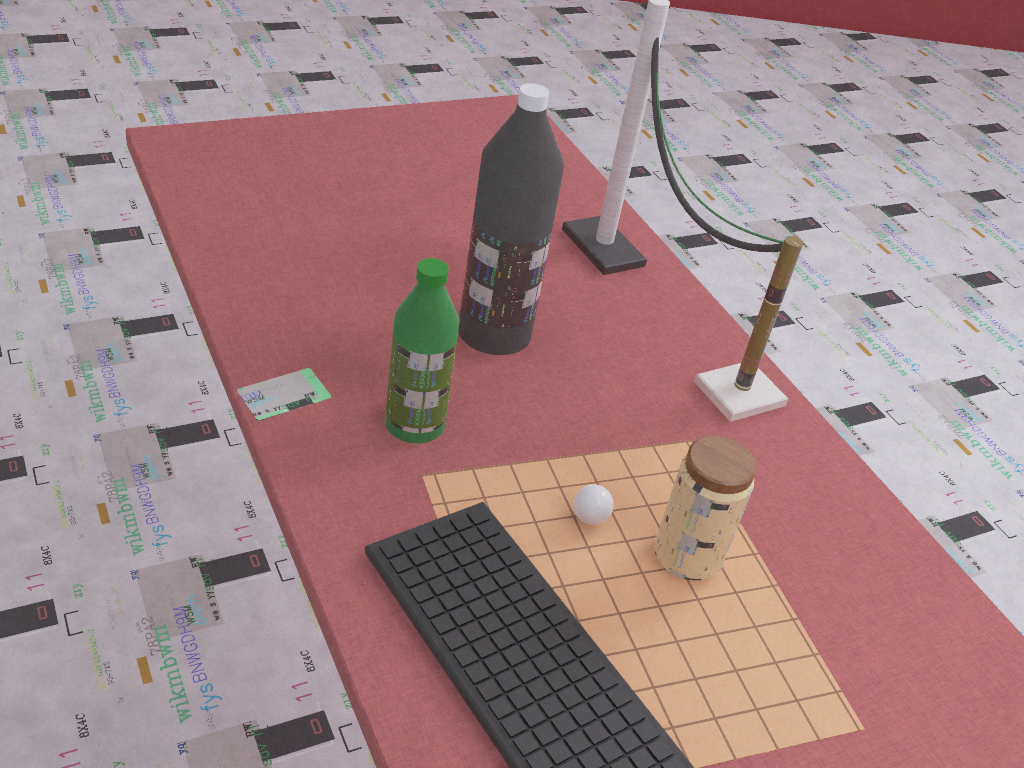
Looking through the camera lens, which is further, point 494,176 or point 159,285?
point 159,285

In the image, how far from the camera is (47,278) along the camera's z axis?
2.347 metres

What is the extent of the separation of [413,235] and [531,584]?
0.594 meters

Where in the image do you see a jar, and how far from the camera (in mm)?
(705,507), 1030 mm

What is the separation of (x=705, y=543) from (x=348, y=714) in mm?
822

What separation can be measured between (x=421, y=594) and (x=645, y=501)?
274mm

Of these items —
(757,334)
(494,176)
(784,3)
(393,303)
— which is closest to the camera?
(494,176)

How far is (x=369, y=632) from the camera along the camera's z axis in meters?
1.003

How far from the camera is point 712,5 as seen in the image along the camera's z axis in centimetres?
393.4

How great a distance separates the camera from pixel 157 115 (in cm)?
290.3

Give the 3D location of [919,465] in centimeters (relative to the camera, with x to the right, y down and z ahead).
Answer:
(81.4, 16.3, 228.4)

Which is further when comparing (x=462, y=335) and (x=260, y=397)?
(x=462, y=335)

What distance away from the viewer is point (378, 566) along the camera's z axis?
41.18 inches

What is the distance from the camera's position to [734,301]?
2632mm

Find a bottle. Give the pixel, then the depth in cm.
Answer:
(422, 357), 111.6 cm

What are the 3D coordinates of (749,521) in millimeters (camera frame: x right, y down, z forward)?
(244, 141, 1173)

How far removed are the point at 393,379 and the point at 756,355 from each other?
0.412 m

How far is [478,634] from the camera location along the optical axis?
996mm

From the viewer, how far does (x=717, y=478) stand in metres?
1.014
